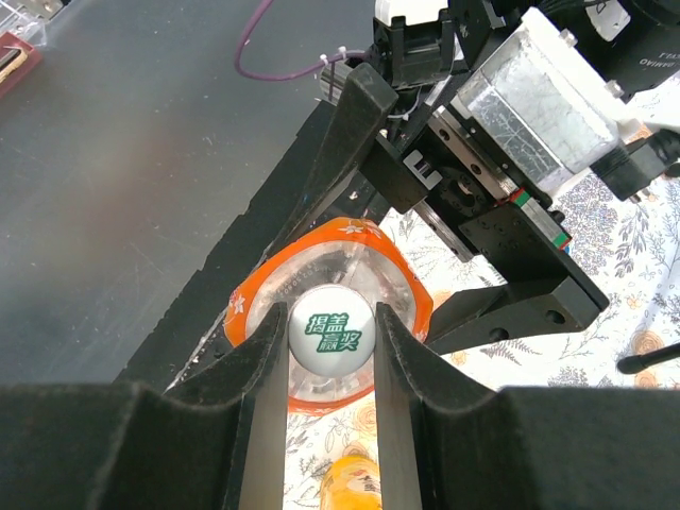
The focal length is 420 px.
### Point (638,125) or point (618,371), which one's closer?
point (638,125)

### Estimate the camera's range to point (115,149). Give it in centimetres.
51.4 cm

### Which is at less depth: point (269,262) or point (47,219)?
point (269,262)

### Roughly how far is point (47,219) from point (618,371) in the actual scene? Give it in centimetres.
67.9 cm

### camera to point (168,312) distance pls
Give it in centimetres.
46.0 cm

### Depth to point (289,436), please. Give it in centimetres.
43.0 cm

